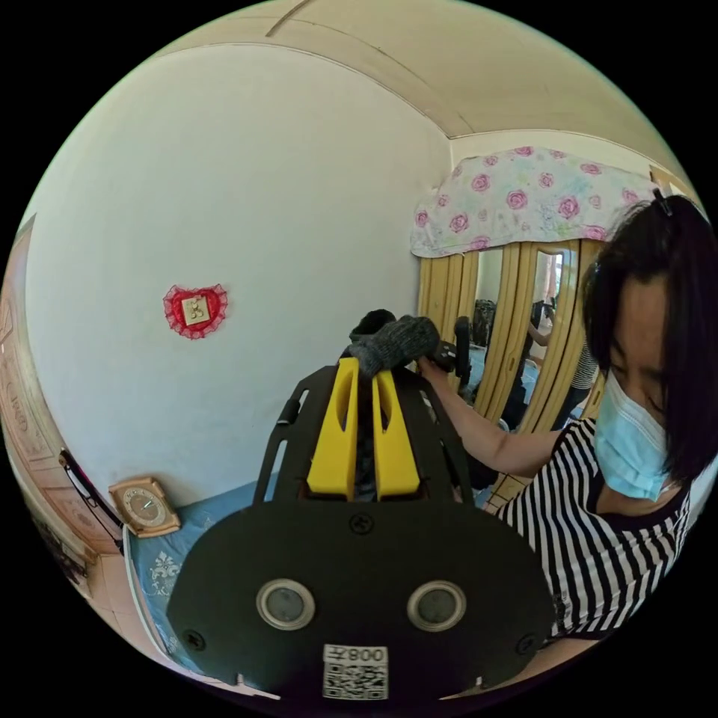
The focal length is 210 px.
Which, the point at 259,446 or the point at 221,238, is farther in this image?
the point at 259,446

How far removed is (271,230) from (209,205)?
29.8 cm

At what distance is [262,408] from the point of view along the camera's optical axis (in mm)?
1015

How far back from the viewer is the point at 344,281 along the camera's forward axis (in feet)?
3.551

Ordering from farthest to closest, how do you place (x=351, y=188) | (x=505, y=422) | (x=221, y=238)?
(x=505, y=422), (x=351, y=188), (x=221, y=238)

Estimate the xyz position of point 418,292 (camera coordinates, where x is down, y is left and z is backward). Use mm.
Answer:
(-549, -420, -1500)

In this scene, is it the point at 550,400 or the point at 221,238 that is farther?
the point at 550,400

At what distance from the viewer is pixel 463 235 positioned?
102.1cm

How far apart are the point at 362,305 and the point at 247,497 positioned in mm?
1334

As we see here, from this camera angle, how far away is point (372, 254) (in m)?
1.131

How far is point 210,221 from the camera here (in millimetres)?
583

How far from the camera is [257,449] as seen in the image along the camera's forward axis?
3.481 ft

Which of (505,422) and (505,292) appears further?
(505,422)

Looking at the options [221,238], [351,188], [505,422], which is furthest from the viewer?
[505,422]

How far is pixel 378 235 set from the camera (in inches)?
43.68

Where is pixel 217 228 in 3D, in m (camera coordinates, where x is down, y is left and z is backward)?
(-0.545, 0.582, -0.613)

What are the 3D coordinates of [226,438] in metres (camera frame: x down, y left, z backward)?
(0.381, 0.704, -0.920)

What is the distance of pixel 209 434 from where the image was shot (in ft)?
2.780

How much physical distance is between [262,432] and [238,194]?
116.9 cm

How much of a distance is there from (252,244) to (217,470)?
115.3 cm

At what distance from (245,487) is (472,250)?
6.413 feet

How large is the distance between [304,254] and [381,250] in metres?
0.505

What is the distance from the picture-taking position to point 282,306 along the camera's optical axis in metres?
0.920
